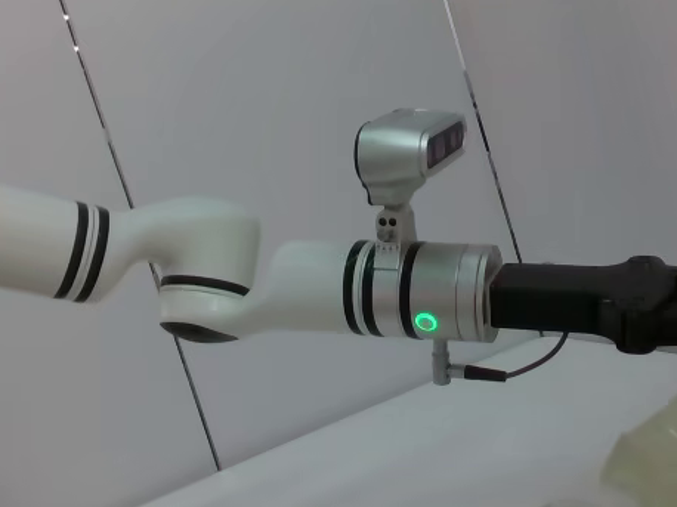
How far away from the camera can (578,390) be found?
0.846m

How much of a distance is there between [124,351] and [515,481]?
0.438m

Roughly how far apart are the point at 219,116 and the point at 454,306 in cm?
50.9

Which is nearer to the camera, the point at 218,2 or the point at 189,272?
the point at 189,272

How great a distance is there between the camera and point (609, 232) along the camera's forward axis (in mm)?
911

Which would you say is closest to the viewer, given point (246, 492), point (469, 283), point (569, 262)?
point (469, 283)

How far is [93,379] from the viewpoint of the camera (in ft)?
3.032

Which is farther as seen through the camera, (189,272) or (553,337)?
(553,337)

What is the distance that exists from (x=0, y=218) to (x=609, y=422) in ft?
1.629

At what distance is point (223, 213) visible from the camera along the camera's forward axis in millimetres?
610

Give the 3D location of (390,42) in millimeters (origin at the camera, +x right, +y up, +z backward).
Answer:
(60, 242, -1020)

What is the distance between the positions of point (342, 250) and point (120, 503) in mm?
503

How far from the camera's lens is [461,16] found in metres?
1.030

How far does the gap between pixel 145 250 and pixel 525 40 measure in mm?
522

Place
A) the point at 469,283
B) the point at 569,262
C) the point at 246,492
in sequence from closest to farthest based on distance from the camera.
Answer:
1. the point at 469,283
2. the point at 246,492
3. the point at 569,262

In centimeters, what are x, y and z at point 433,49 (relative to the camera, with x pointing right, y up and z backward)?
(11.1, 23.8, -103.7)

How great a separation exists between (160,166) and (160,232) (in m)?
0.361

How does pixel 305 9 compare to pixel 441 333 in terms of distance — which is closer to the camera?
pixel 441 333

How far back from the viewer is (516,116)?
3.262ft

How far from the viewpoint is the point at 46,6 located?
2.957 ft

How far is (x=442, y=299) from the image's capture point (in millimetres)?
525

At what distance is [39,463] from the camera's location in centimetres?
90.8

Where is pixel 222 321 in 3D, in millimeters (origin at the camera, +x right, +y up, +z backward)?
(-76, -45, -593)
